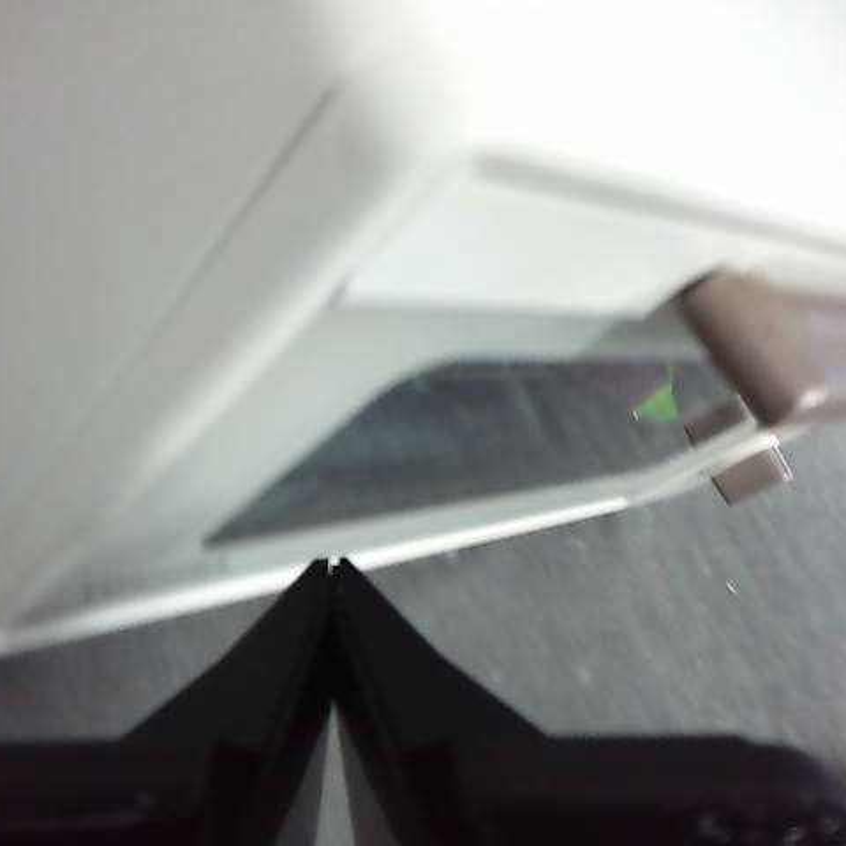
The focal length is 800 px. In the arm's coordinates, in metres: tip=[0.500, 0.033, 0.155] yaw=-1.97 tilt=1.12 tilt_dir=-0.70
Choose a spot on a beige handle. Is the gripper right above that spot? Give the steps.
Beige handle: pixel (797, 353)
Spot straight below the gripper: (69, 813)
Error right in the image ≈ 0.053 m
Error up in the image ≈ 0.036 m
Image right, in the arm's axes = (cos(yaw), sin(yaw)) = (cos(-1.97), sin(-1.97)) = (-0.389, -0.921)
Image up, in the arm's axes = (-sin(yaw), cos(yaw)) = (0.921, -0.389)
Move = error right × image right + error up × image up = 0.053 × (-0.389, -0.921) + 0.036 × (0.921, -0.389) = (0.013, -0.063) m
New position = tip + move = (0.500, 0.033) + (0.013, -0.063) = (0.513, -0.030) m
Length of the move = √(0.013² + (-0.063)²) = 0.064 m
Lined up (within 0.02 m)? 0.064 ≥ 0.02, so no
